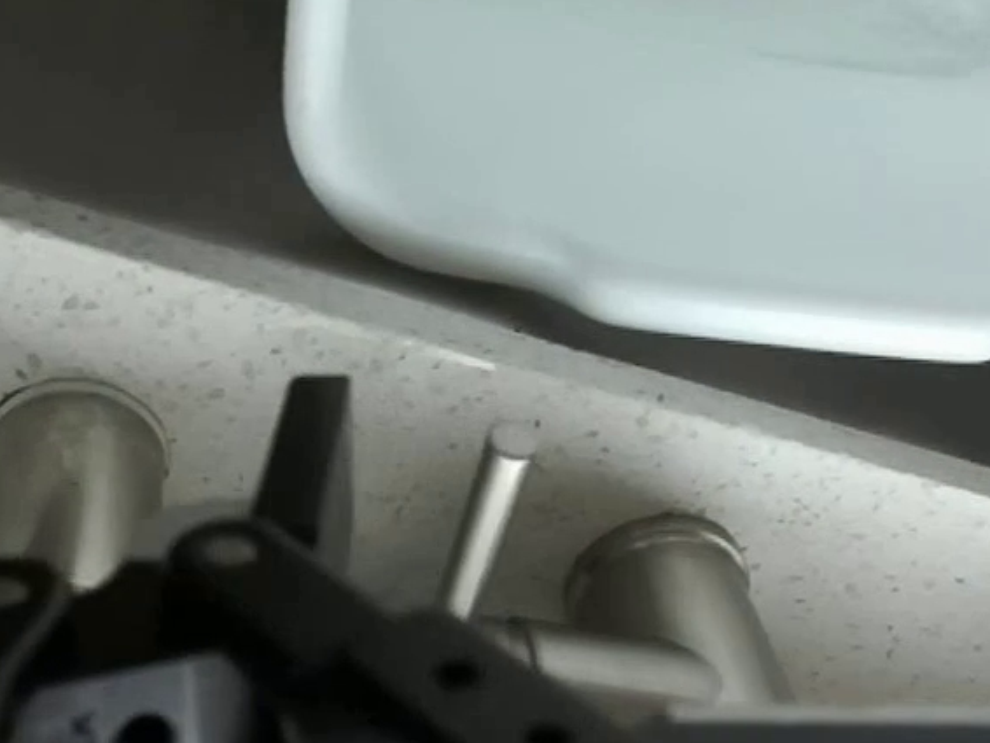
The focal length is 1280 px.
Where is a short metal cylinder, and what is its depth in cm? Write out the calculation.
Position in the image: (660, 576)
Endpoints: (591, 545), (770, 641)
Span in the image = √((770 - 591)² + (641 - 545)²) = 203 px
Physical span ≈ 5.4 cm
Distance = focal length · physical span / span in the image = 1280 · 5.4 / 203 = 34.0 cm
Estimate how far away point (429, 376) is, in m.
0.32
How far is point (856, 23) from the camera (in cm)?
50.6
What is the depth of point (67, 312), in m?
0.30
